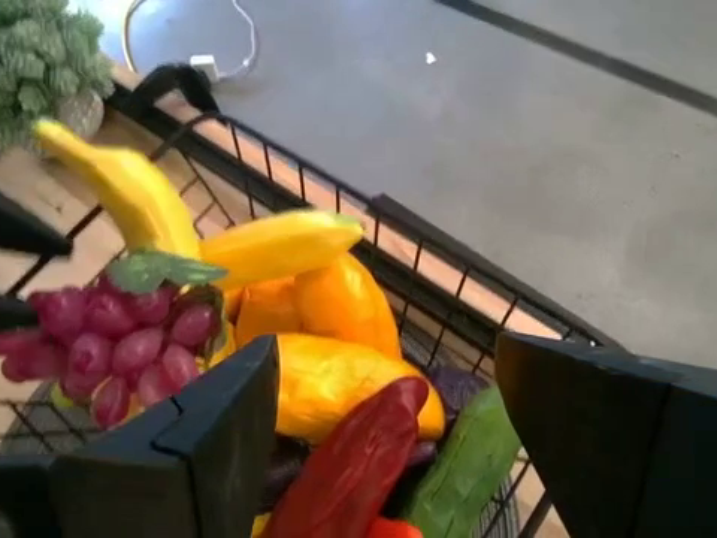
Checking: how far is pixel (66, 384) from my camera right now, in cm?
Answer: 23.2
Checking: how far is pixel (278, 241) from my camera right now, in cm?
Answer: 28.3
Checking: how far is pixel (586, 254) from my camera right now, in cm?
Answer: 129.4
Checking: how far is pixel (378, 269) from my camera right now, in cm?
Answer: 37.5
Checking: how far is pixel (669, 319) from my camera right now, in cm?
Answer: 120.3
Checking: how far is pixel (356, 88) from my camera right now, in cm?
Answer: 161.1
